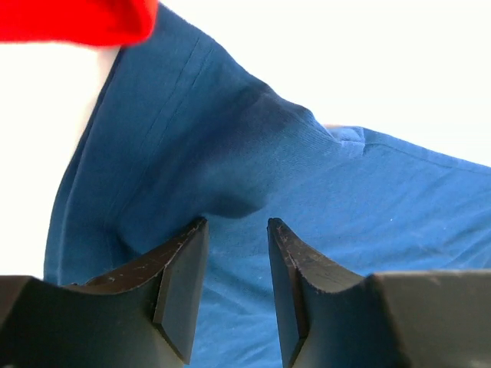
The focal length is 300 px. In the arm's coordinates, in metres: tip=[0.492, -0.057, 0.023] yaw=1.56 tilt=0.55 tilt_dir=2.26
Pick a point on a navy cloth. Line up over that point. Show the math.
Navy cloth: pixel (188, 138)
Where the gripper would land: (228, 210)
Error right in the image ~ -0.016 m
Error up in the image ~ 0.043 m
Image right, in the arm's axes = (cos(yaw), sin(yaw)) = (cos(1.56), sin(1.56)) = (0.011, 1.000)
Image up, in the arm's axes = (-sin(yaw), cos(yaw)) = (-1.000, 0.011)
Move = error right * image right + error up * image up = -0.016 * (0.011, 1.000) + 0.043 * (-1.000, 0.011) = (-0.043, -0.016) m
New position = tip + move = (0.492, -0.057) + (-0.043, -0.016) = (0.449, -0.073) m
Length of the move = sqrt((-0.043)**2 + (-0.016)**2) = 0.046 m
Lined up to begin with (within 0.02 m)? 0.046 >= 0.02, so no
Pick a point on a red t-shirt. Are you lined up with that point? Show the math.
Red t-shirt: pixel (89, 22)
Where the gripper would land: (228, 210)
Error right in the image ~ -0.045 m
Error up in the image ~ 0.089 m
Image right, in the arm's axes = (cos(yaw), sin(yaw)) = (cos(1.56), sin(1.56)) = (0.011, 1.000)
Image up, in the arm's axes = (-sin(yaw), cos(yaw)) = (-1.000, 0.011)
Move = error right * image right + error up * image up = -0.045 * (0.011, 1.000) + 0.089 * (-1.000, 0.011) = (-0.089, -0.044) m
New position = tip + move = (0.492, -0.057) + (-0.089, -0.044) = (0.403, -0.101) m
Length of the move = sqrt((-0.089)**2 + (-0.044)**2) = 0.099 m
Lined up (within 0.02 m)? 0.099 >= 0.02, so no
